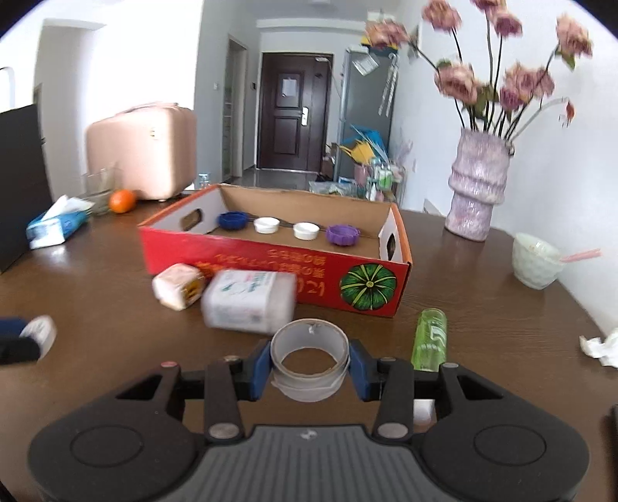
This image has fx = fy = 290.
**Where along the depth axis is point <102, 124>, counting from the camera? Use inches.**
Its depth is about 19.6 inches.

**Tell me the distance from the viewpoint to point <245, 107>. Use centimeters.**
Around 369.9 centimeters.

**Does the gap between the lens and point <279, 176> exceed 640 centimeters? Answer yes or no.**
No

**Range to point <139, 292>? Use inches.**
I'd estimate 12.4 inches.

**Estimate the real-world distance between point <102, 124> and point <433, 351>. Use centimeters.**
81.9 centimeters or so.

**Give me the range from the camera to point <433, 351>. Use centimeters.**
About 23.1 centimeters from the camera.

